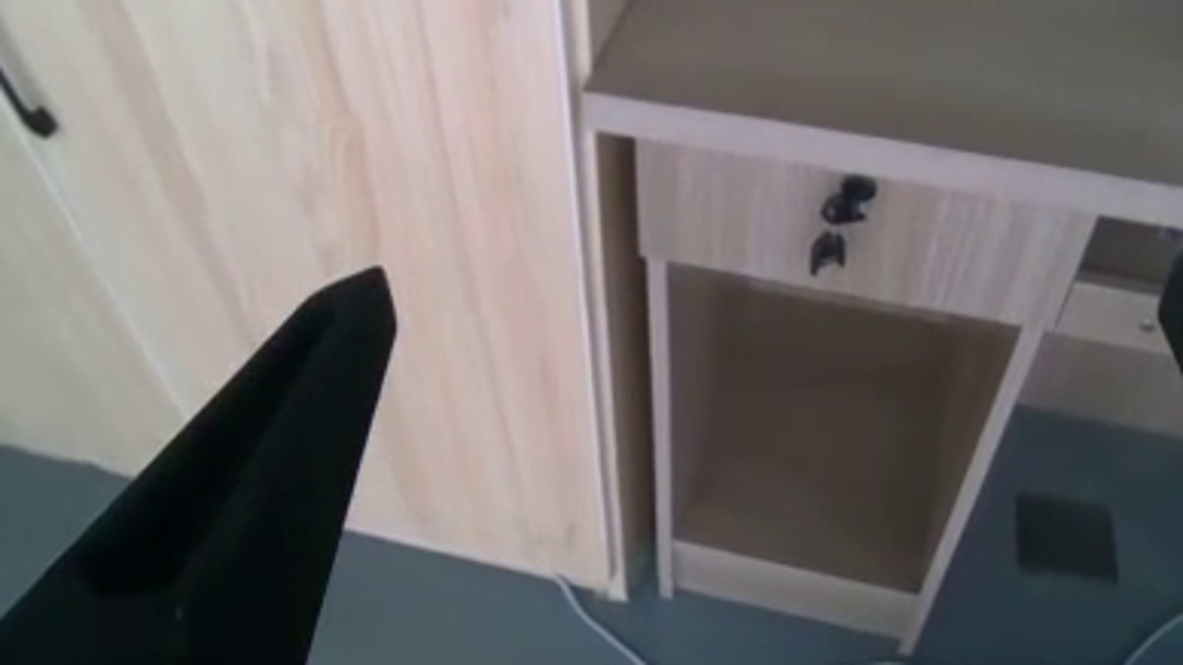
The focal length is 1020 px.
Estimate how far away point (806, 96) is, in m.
0.595
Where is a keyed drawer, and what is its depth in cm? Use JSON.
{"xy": [946, 254], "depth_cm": 62.8}
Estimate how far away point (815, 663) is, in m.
1.031
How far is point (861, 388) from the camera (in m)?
1.105
